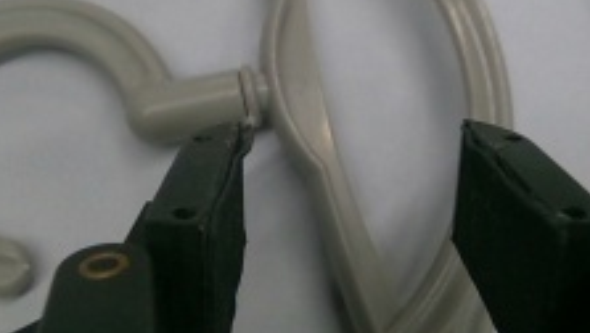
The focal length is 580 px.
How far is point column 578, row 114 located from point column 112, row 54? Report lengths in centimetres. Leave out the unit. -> 11
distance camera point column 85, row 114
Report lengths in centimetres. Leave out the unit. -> 13
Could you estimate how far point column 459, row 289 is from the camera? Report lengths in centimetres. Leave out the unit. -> 12
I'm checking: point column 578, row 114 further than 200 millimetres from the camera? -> no
